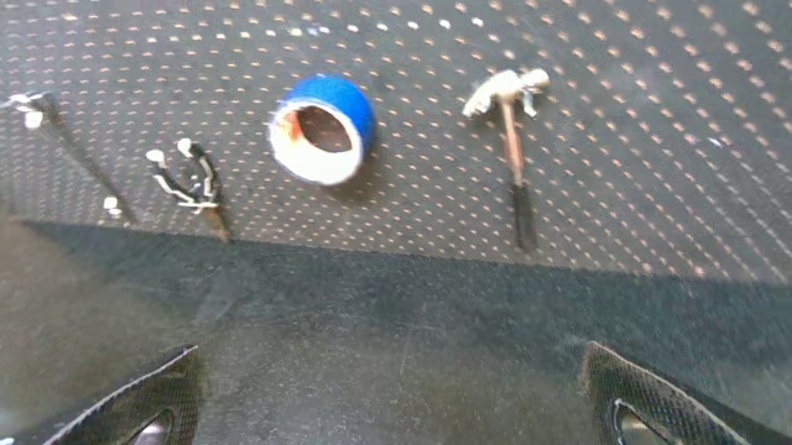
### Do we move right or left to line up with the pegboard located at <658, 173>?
right

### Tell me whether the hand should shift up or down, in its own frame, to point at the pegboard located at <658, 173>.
down

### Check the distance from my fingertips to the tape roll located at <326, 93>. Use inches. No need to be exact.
approx. 11 in

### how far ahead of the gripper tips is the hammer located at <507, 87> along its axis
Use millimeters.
approx. 282 mm

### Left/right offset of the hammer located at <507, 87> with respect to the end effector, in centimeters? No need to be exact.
right by 9 cm

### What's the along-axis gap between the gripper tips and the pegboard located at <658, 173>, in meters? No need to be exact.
approx. 0.27 m

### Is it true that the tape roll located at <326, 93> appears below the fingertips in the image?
no

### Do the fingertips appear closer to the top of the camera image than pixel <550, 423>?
yes

